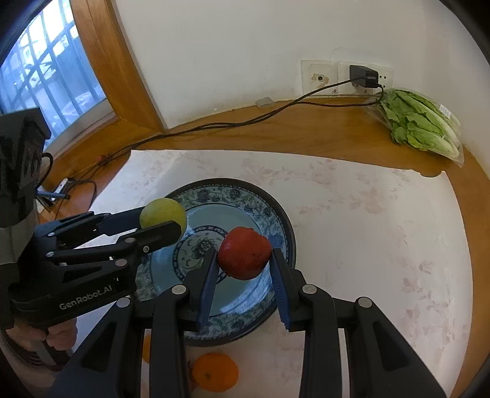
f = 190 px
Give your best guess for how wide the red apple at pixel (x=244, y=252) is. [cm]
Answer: 3.0 cm
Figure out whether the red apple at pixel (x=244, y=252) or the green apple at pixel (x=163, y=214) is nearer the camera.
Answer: The red apple
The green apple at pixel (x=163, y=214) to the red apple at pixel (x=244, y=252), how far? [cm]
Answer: 8.4 cm
